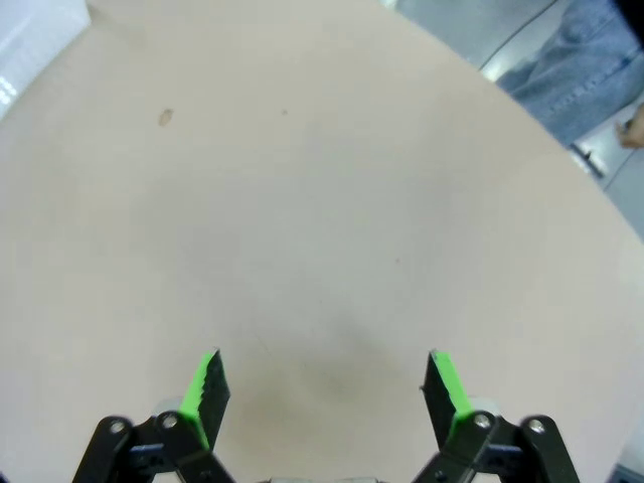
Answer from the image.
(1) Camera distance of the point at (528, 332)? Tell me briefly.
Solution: Roughly 277 mm from the viewpoint.
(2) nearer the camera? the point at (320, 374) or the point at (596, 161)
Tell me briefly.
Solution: The point at (320, 374) is nearer the lens.
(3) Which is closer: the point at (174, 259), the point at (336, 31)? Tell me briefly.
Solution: The closer one is the point at (174, 259).
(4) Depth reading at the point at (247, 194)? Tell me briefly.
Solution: Roughly 262 mm.
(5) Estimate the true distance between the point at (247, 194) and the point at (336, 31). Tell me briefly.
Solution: Roughly 182 mm.
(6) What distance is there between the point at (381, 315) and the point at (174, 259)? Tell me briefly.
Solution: It's about 155 mm.
